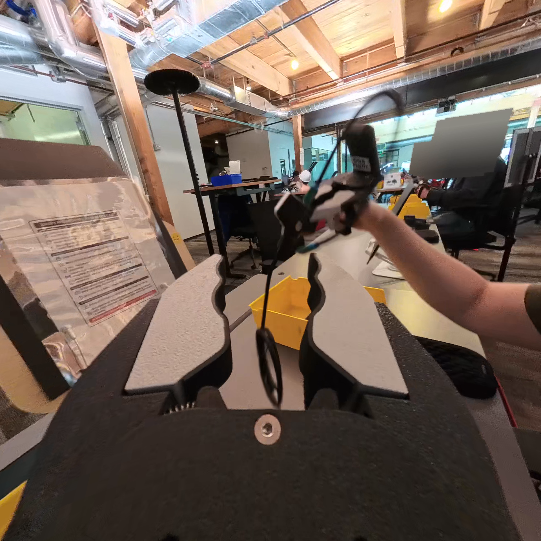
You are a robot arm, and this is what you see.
The camera is separated from the spot at <1, 208> by 0.312 meters.
The camera is separated from the switch located at <290, 210> by 0.353 meters.
The camera is separated from the spot at <157, 258> by 0.472 meters.
The camera is separated from the spot at <487, 356> by 1.383 meters.
The camera is separated from the spot at <529, 106> by 4.561 meters.
The camera is separated from the spot at <157, 0> by 2.159 meters.
